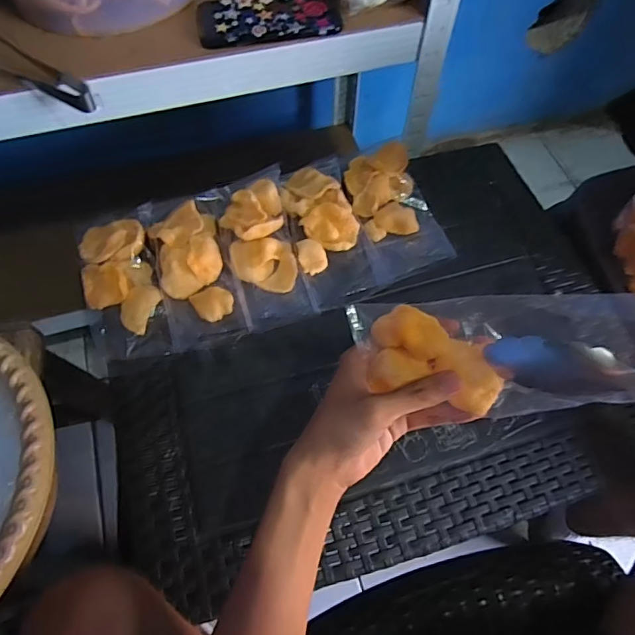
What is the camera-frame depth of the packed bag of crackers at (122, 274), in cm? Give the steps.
Opposite edges: (105, 215), (138, 357)
Real span across the line of sight ~ 16.1 cm
Span in pixels = sqrt((138 - 105)**2 + (357 - 215)**2) = 146 px
Focal length ~ 490 px
Depth = focal length * real span / span in pixels = 490 * 16.1 / 146 = 54.0 cm
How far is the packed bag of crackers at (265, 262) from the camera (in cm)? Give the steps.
Opposite edges: (244, 185), (283, 322)
Real span across the line of sight ~ 16.4 cm
Span in pixels = sqrt((283 - 244)**2 + (322 - 185)**2) = 142 px
Depth = focal length * real span / span in pixels = 490 * 16.4 / 142 = 56.6 cm
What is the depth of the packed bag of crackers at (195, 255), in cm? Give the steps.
Opposite edges: (179, 198), (211, 347)
Real span across the line of sight ~ 17.1 cm
Span in pixels = sqrt((211 - 179)**2 + (347 - 198)**2) = 152 px
Depth = focal length * real span / span in pixels = 490 * 17.1 / 152 = 55.1 cm
